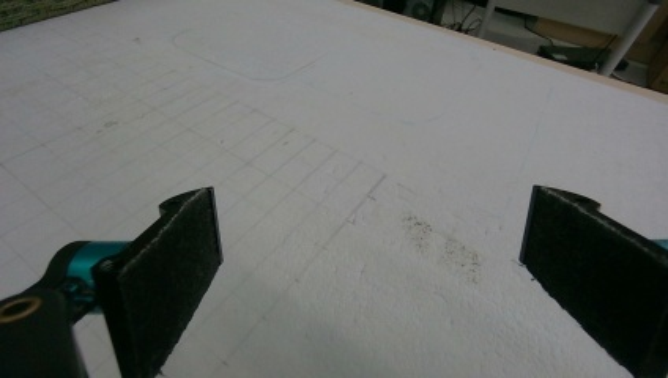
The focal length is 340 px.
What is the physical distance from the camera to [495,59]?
0.365 m

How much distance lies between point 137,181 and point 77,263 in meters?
0.157

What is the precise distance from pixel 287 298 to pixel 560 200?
0.398 ft

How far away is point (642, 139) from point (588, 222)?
0.288 m

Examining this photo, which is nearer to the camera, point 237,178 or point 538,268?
point 538,268

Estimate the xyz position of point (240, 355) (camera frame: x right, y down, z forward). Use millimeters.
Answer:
(-39, 70, 144)

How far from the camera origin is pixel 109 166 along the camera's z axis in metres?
0.215

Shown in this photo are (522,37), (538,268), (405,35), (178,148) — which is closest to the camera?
(538,268)

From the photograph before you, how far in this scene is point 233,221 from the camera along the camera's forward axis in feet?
0.630

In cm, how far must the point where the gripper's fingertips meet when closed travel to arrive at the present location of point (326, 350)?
7.3

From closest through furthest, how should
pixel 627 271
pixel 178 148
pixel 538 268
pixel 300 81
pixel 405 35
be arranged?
pixel 627 271, pixel 538 268, pixel 178 148, pixel 300 81, pixel 405 35

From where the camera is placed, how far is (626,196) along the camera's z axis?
0.754ft

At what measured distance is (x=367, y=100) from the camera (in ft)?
0.951

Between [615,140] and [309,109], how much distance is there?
247 mm

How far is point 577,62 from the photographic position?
6.046 ft

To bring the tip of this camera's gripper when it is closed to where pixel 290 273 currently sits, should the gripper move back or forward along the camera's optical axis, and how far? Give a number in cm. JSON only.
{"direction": "forward", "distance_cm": 6.0}

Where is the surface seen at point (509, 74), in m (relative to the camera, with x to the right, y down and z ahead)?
(0.177, -0.114, 0.342)

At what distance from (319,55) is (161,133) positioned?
173mm

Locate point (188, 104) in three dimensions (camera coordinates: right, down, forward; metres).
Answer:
(-0.114, -0.066, 0.268)

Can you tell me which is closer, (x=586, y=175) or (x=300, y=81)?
(x=586, y=175)

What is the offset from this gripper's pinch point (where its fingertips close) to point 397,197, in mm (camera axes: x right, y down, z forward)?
(31, -1, 101)

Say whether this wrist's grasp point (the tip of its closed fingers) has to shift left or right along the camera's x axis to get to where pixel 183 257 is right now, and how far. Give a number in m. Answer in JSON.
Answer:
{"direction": "left", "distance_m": 0.042}

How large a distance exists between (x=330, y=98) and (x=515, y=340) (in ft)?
0.706

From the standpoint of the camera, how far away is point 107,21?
36.5 cm

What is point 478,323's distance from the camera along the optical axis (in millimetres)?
160

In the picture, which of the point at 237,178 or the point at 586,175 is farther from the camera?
the point at 586,175

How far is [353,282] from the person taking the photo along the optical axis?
0.171 m
